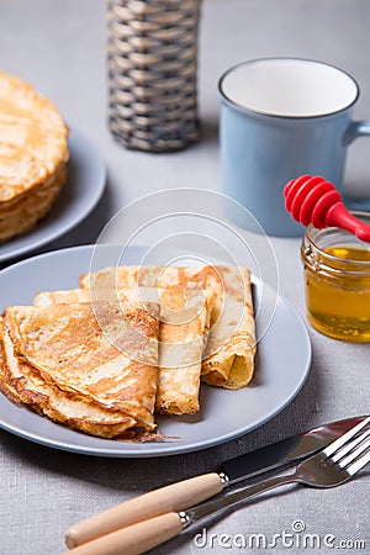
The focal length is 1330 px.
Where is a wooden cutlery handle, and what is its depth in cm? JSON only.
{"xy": [146, 507], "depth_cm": 76.0}
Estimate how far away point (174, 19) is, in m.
1.14
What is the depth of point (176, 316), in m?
0.90
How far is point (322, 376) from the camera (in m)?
0.92
